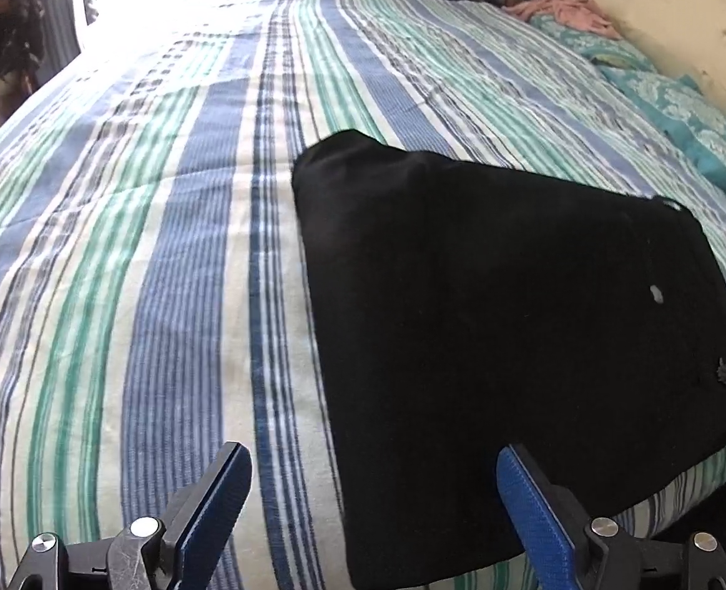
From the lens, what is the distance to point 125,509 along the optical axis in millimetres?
131

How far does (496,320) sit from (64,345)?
24.5cm

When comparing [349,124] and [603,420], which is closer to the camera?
[603,420]

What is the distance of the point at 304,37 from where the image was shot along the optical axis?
2.100 feet

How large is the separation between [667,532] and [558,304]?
18.2cm

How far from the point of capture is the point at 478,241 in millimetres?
189

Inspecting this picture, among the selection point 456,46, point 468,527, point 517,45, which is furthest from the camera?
point 517,45

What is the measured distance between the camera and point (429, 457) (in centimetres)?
13.2

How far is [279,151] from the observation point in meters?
0.327

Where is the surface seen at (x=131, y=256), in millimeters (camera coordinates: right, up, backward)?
(-160, 31, -233)

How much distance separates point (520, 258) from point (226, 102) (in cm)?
39.1

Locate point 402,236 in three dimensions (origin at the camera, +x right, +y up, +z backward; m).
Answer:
(0.019, 0.029, -0.185)

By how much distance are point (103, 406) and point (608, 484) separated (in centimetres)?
25.2

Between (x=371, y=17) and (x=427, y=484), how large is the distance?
111.1cm

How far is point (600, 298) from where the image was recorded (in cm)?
17.6

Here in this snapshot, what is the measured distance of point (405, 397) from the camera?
144mm

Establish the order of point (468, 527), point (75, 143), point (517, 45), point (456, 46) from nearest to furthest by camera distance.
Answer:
point (468, 527)
point (75, 143)
point (456, 46)
point (517, 45)

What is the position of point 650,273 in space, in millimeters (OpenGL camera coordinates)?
(174, 20, -188)

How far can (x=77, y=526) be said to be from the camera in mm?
121

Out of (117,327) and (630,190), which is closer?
(117,327)

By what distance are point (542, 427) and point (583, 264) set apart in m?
0.095

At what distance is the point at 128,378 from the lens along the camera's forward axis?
17.3cm
